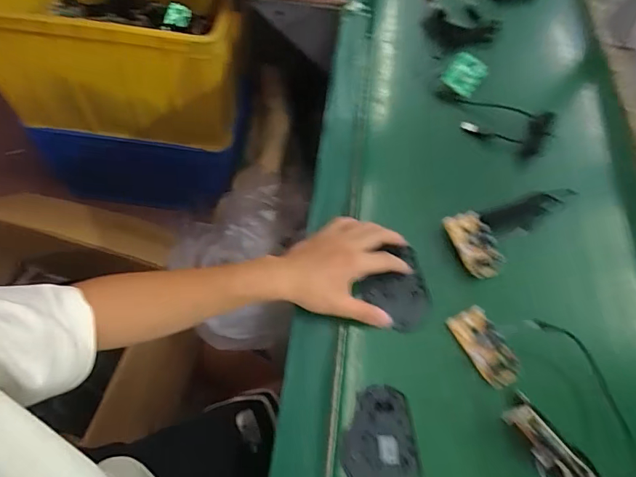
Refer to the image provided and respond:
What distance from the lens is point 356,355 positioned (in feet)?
1.570

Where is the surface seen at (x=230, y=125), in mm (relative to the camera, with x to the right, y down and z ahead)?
(-233, -298, 1073)

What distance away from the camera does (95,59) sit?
896 millimetres

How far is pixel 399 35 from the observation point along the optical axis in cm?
76.4

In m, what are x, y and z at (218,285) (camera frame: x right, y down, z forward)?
(-0.108, 0.051, 0.438)

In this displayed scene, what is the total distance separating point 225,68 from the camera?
35.59 inches

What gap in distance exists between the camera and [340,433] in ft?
1.383

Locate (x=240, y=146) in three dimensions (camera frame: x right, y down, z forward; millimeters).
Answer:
(-248, -294, 1306)

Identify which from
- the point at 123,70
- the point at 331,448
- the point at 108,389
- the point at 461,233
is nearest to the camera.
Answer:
the point at 331,448

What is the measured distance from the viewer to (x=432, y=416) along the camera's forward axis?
18.23 inches

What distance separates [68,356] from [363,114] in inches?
20.18

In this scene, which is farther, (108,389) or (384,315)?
(108,389)

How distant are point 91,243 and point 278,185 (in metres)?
0.444

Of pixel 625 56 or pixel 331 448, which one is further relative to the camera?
pixel 625 56

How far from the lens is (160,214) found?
1.427m

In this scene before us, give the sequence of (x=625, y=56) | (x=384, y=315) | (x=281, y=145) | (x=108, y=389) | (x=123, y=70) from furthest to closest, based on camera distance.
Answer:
(x=281, y=145)
(x=123, y=70)
(x=625, y=56)
(x=108, y=389)
(x=384, y=315)

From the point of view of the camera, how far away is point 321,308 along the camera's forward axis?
45.8cm

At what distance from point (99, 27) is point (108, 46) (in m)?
0.049

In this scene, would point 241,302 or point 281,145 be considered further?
point 281,145

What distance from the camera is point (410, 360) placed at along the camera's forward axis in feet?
1.590

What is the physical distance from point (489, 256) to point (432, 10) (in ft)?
1.661

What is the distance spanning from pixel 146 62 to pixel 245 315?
614 mm

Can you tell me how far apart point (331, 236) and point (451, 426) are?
0.242m
